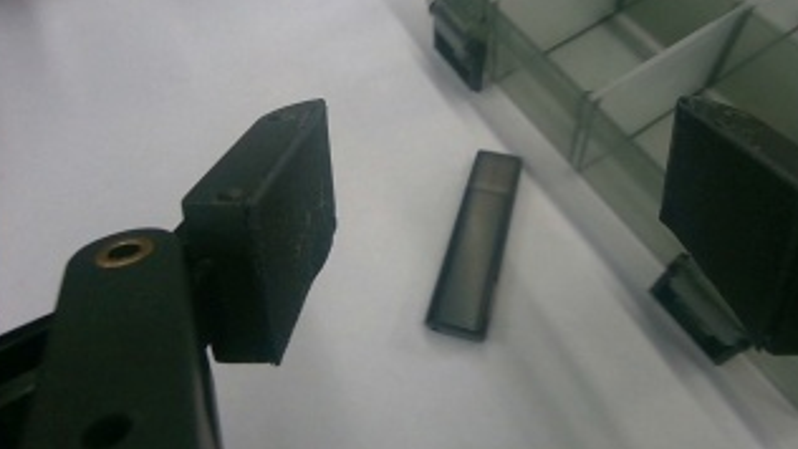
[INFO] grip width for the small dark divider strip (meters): 0.016
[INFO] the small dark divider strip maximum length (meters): 0.060
